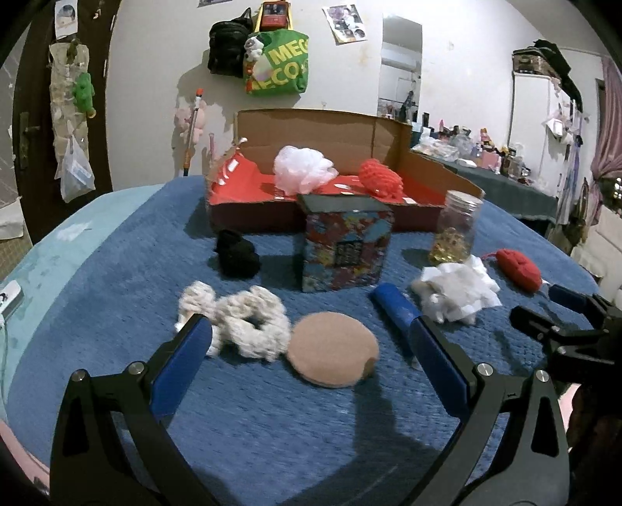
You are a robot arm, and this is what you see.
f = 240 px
Question: Tell me the distance between the camera and the spot at (455, 330).
Options: 2 inches | 3 inches | 1 inch | 6 inches
Answer: 6 inches

Question: Tell me the distance between the camera and the blue blanket seen at (272, 420).
Options: 4 inches | 8 inches
Answer: 4 inches

Question: Tell me the distance between the camera and the spot at (439, 157).
Options: 40 inches | 87 inches | 189 inches
Answer: 40 inches

Question: Tell me the distance between the camera and the spot at (279, 73).
Options: 70 inches | 244 inches | 131 inches | 37 inches
Answer: 37 inches

Question: Tell me the distance between the camera and the spot at (380, 301).
Options: 7 inches | 3 inches
Answer: 7 inches

